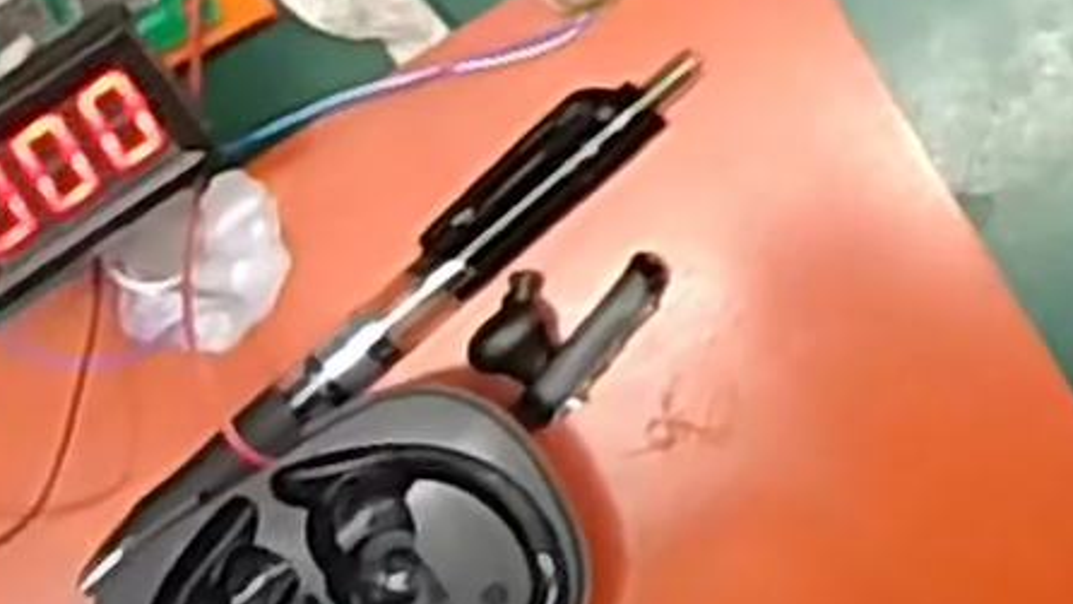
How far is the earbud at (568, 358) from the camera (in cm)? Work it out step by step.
Edge pixels: (651, 253), (514, 417)
Physical span ~ 3.9 cm
Apparent span = sqrt((651 - 514)**2 + (417 - 253)**2) = 214 px
Focal length ~ 1860 px
Distance = focal length * physical span / apparent span = 1860 * 3.9 / 214 = 33.9 cm
